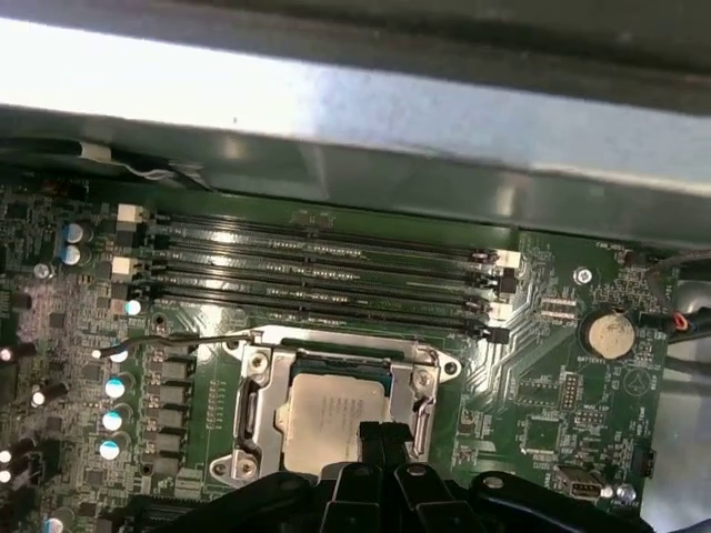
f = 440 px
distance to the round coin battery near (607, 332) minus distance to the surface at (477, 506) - 7.8cm
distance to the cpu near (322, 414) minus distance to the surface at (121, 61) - 14.9cm
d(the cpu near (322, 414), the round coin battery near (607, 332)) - 12.7cm
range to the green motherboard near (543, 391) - 19.6cm
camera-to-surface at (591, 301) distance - 19.4cm
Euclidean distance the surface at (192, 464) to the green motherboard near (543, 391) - 15.9cm
